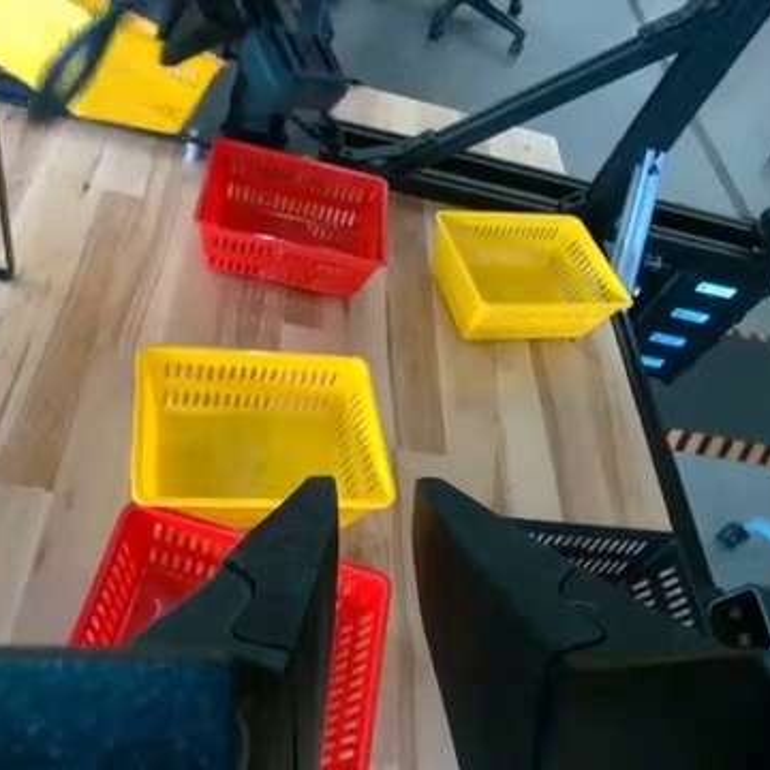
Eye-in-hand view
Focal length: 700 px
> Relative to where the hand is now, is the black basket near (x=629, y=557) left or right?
It's right for the black basket near (x=629, y=557).
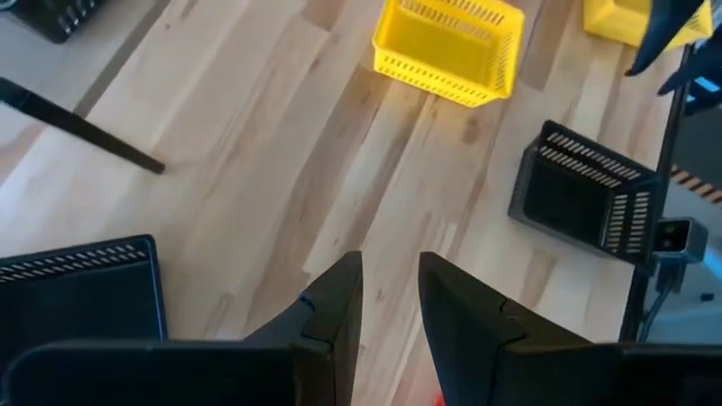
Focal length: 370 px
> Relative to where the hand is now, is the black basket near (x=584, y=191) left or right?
It's right for the black basket near (x=584, y=191).
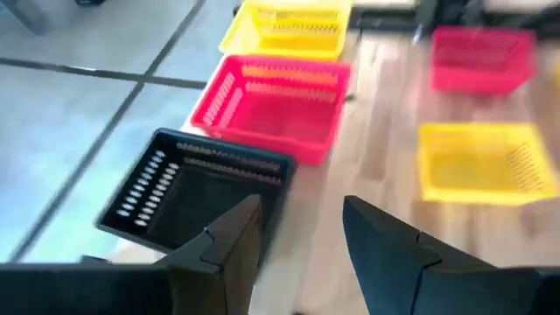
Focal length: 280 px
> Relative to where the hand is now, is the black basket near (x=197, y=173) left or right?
It's left for the black basket near (x=197, y=173).
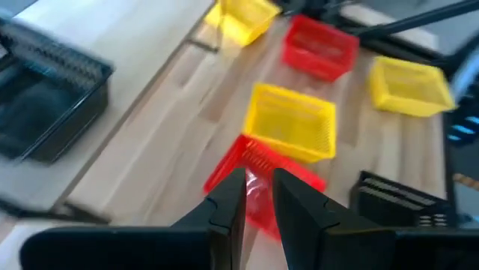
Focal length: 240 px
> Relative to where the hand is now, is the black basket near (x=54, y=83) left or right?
It's left for the black basket near (x=54, y=83).
